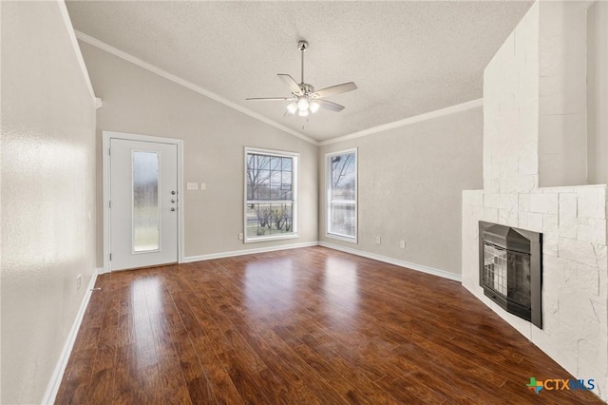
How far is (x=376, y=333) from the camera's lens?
222 centimetres

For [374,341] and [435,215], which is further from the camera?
[435,215]

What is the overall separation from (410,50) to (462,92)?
1010mm

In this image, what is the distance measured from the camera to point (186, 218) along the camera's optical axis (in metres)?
4.55

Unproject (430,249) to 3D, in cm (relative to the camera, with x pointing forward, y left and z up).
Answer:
(396, -187, -69)

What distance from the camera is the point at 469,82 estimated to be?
312 cm

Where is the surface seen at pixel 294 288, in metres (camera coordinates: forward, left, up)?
(3.30, 0.11, -1.06)

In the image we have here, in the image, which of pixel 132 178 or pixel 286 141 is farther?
pixel 286 141

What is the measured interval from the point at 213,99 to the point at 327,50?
8.52ft

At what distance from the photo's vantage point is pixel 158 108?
14.3 ft

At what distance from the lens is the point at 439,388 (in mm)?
1591

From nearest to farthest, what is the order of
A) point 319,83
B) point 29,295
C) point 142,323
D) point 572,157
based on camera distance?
point 29,295
point 572,157
point 142,323
point 319,83

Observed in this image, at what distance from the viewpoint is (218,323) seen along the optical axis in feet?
7.81

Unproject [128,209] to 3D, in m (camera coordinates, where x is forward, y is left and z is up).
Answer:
(4.09, 2.68, -0.11)

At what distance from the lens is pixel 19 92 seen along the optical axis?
1.17 meters

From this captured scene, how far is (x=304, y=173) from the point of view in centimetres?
600

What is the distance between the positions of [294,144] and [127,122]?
3.02 m

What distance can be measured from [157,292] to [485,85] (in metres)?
4.30

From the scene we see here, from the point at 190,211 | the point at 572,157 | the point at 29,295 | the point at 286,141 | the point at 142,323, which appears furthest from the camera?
the point at 286,141

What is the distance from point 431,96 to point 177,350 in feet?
12.9

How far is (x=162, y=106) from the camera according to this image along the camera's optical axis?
4.38m

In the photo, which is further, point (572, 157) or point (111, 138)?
point (111, 138)

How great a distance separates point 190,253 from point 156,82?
286 centimetres
